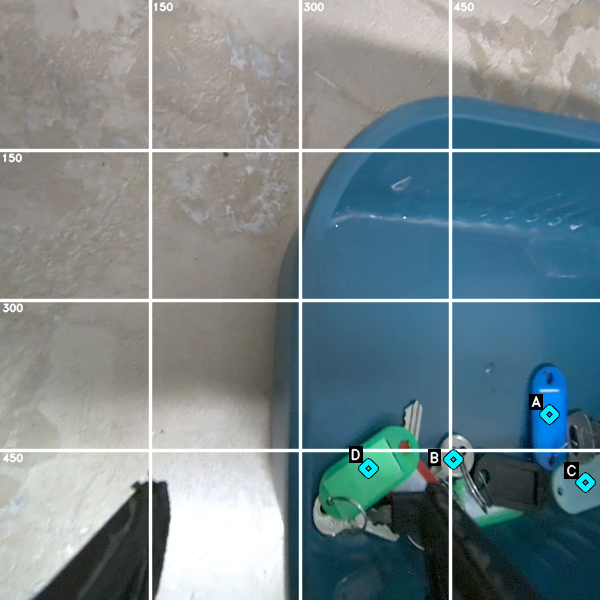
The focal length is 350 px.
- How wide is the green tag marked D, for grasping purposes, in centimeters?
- Approximately 2.3 cm.
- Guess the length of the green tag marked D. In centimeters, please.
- Approximately 4.9 cm.
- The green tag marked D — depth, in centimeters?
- Approximately 15.0 cm.
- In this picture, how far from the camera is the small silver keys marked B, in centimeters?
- Approximately 16.5 cm.
